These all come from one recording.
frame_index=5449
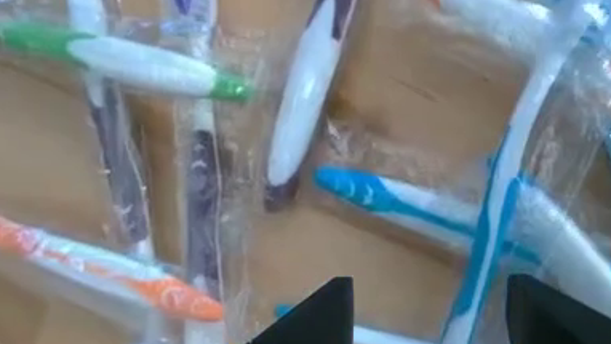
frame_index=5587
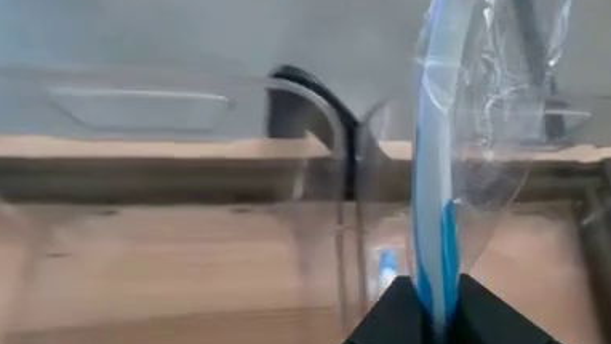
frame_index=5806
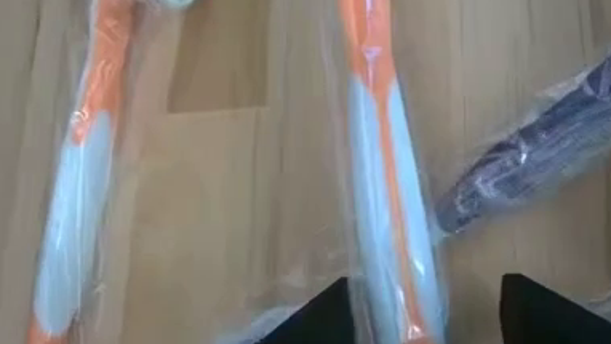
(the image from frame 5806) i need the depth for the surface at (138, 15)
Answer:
About 16.4 centimeters from the camera.
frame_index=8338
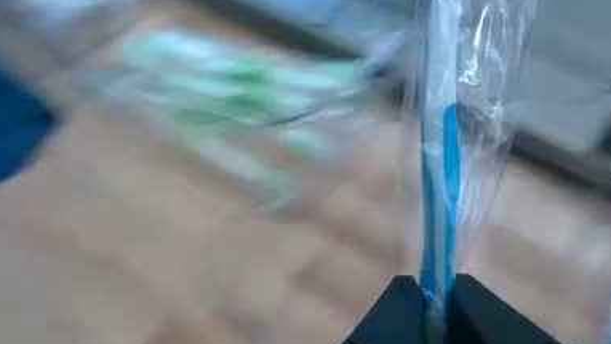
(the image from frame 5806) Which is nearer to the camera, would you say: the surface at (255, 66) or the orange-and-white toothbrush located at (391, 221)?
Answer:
I'd say the orange-and-white toothbrush located at (391, 221).
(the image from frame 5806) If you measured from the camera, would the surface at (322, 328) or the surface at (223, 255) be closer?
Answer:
the surface at (322, 328)
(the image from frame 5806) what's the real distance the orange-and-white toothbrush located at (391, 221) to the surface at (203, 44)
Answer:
Around 8.5 centimeters.
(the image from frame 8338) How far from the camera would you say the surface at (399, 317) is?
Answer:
8.0 centimeters or so.
